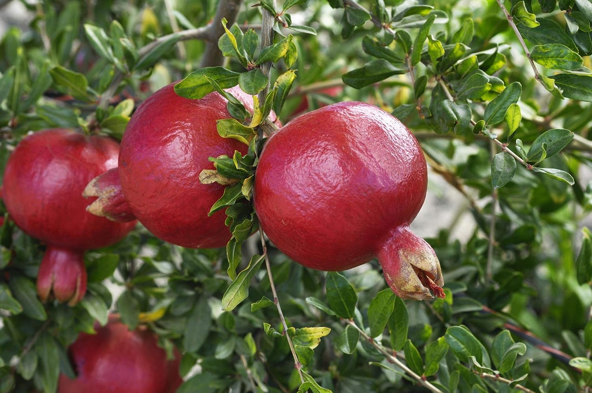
Q1. What depth does the camera see the ripe red pomegranate at (347, 196) at? I need it in m.
A1. 0.435

Q2. So how far away from us is the green leaf at (203, 85) in this picture? I need it in m.
A2. 0.471

Q3. What's the z-distance of the thin twig at (279, 307) from the camera? I need it in m.
A3. 0.485

Q4. Give me the range from the camera to the surface at (237, 133). I need it in m.
A4. 0.463

